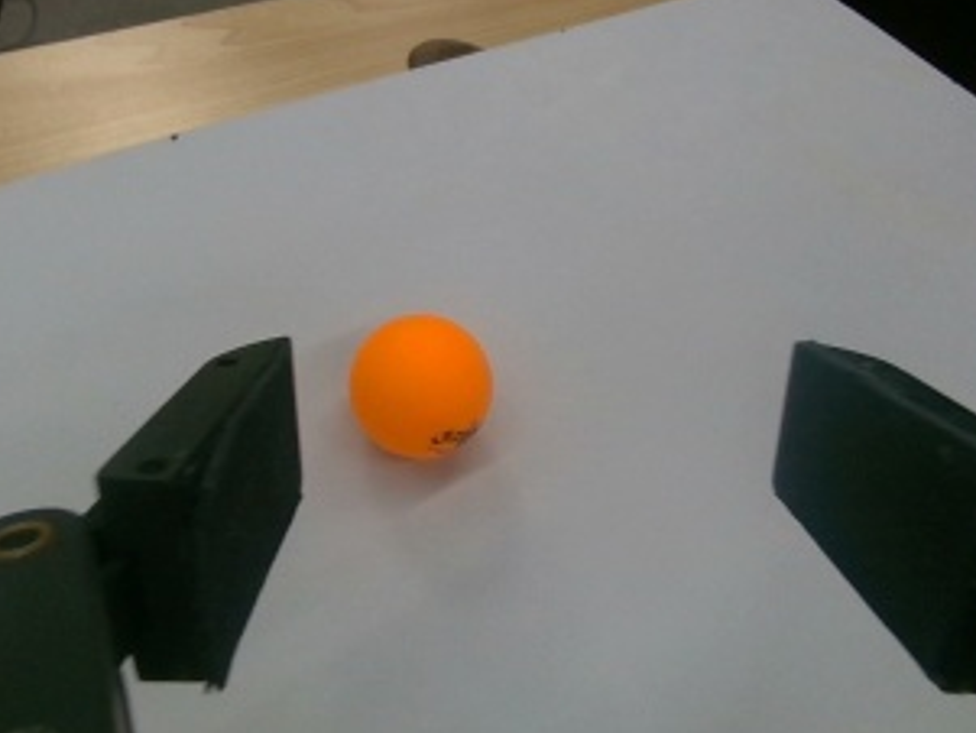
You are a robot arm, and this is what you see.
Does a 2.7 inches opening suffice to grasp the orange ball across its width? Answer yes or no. Yes
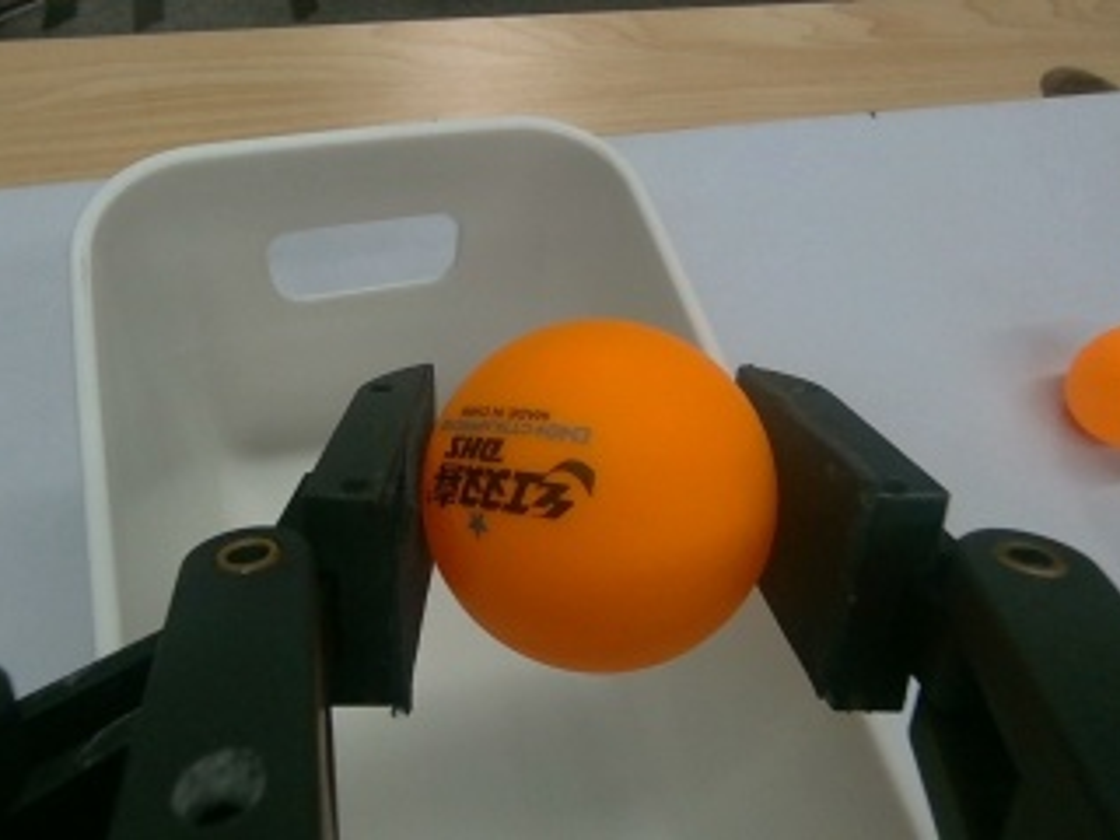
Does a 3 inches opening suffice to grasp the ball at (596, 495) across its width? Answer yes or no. Yes
